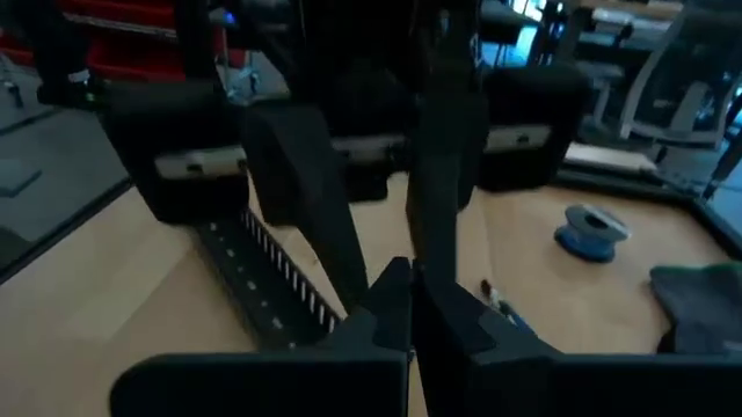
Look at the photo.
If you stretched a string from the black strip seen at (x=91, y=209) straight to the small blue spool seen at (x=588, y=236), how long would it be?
54.2 cm.
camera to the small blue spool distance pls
41.4 cm.
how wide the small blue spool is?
6.4 cm.
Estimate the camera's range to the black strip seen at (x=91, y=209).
39.7 cm.
